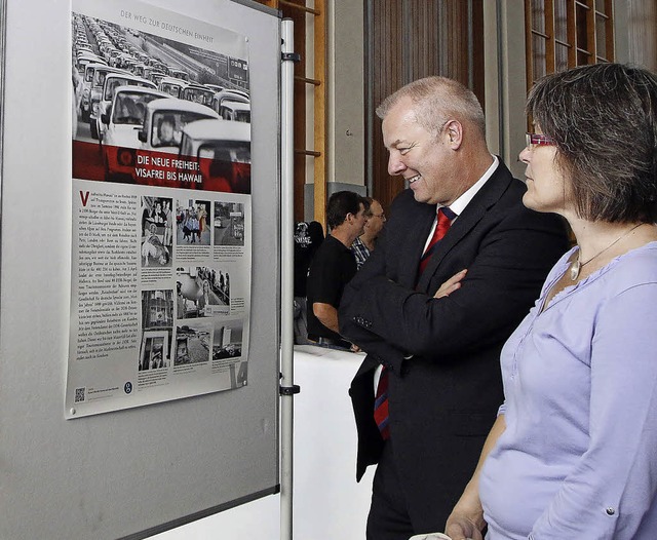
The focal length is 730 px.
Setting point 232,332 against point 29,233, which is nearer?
point 29,233

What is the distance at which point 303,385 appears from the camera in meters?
2.78

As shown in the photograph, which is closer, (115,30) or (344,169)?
(115,30)

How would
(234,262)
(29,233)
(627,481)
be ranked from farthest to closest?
1. (234,262)
2. (29,233)
3. (627,481)

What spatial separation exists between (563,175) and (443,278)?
685mm

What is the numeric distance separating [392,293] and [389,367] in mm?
190

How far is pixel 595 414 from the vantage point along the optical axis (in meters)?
1.06

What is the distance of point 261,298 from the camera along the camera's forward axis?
6.60 ft

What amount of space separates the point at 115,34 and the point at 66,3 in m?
0.13

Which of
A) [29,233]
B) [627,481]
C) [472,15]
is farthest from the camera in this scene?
[472,15]

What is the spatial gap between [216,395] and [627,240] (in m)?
1.12

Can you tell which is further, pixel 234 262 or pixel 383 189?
pixel 383 189

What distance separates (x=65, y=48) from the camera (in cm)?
154

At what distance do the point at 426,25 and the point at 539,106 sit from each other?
275 inches

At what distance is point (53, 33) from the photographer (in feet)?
5.02

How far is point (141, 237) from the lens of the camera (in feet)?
5.51

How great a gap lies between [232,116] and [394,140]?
1.43ft

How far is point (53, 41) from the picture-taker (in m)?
1.53

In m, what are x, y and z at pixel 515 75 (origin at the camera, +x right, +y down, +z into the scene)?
(2.18, -2.27, 8.54)

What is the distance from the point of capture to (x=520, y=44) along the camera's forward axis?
8.62 m

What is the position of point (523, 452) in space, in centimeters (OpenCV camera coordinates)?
(33, 31, 123)

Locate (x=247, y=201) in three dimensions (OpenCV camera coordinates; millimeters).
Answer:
(-213, -181, 1941)

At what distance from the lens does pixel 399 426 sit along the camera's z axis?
185 centimetres
